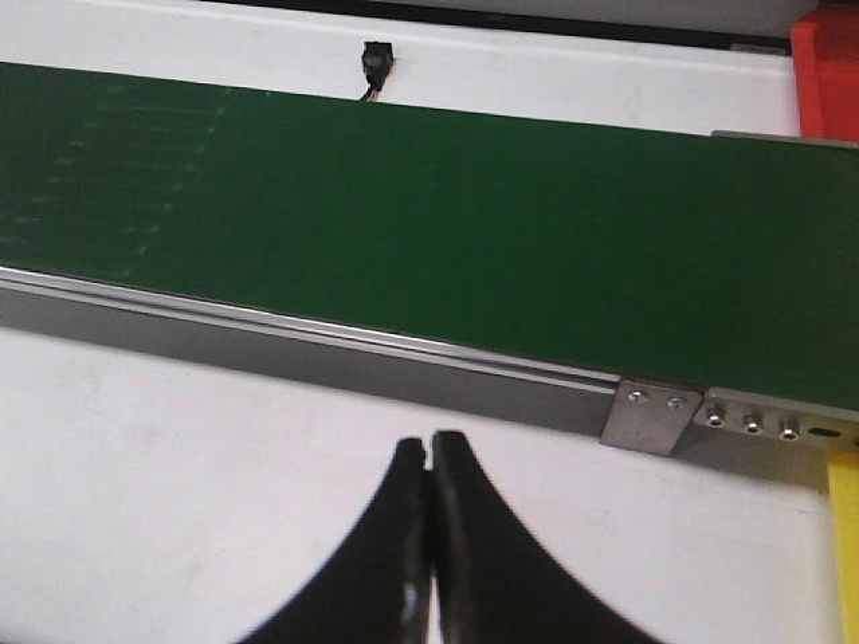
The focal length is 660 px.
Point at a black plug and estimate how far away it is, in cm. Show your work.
Position in the image: (377, 59)
Edges: (377, 42), (377, 90)
Span in the image = 90 - 42 = 48 px
Real span ≈ 3.7 cm
Depth = focal length · real span / span in the image = 660 · 3.7 / 48 = 50.9 cm
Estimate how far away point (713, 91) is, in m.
0.460
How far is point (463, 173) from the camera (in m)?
0.339
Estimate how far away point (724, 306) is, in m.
0.286
